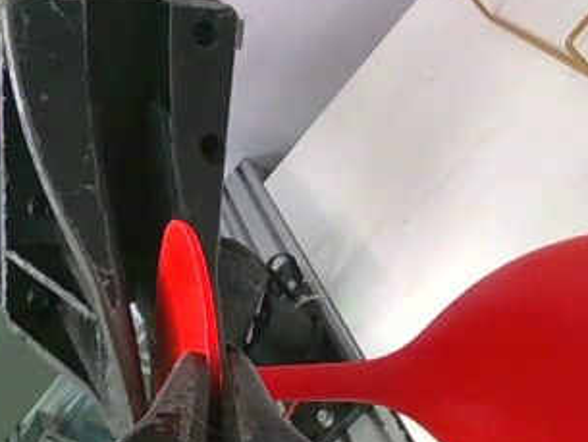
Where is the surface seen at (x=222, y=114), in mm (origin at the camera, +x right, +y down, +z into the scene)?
(-21, -30, 219)

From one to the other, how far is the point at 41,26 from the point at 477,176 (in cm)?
46.9

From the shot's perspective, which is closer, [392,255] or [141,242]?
[141,242]

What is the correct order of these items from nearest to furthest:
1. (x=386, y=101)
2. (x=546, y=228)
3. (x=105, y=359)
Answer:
(x=105, y=359)
(x=546, y=228)
(x=386, y=101)

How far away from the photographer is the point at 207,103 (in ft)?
0.709

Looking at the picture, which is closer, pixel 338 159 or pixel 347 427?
pixel 347 427

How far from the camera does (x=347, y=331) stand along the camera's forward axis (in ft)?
2.095

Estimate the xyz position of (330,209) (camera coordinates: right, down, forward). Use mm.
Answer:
(34, -10, 739)

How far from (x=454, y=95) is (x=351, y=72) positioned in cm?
22.7

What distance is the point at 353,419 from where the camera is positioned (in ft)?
1.907

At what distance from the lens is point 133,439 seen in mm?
96

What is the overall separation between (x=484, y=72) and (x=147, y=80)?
502mm

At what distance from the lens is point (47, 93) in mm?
196

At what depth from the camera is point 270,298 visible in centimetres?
62.5

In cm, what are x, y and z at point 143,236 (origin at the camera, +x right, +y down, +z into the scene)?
(-4.3, 0.4, 21.1)

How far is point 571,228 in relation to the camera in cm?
52.6

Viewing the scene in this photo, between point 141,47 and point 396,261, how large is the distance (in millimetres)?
446

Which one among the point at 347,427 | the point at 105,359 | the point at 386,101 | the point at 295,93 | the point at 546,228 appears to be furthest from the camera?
the point at 295,93

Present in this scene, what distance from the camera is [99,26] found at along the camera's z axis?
21.0 cm

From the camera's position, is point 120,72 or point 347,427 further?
point 347,427

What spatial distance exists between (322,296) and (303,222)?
4.20 inches

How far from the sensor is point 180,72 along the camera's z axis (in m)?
0.212

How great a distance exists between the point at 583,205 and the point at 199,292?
1.419 ft
